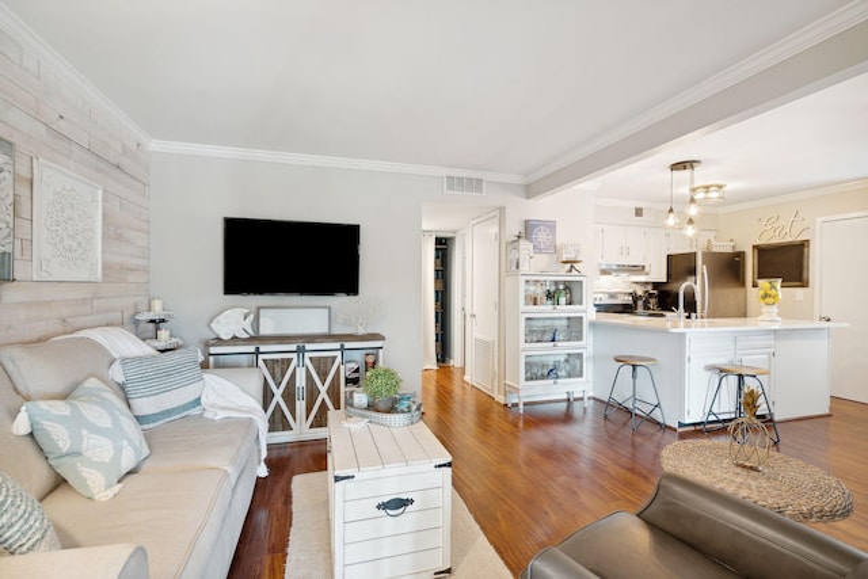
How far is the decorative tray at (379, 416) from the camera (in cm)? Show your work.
Opposite edges: (346, 414), (421, 416)
Physical size: about 39.2 cm
Size in pixels = sqrt((421 - 346)^2 + (416 - 414)^2) = 75 px
Focal length: about 400 px
Distance = focal length * physical size / size in pixels = 400 * 39.2 / 75 = 209.1 cm
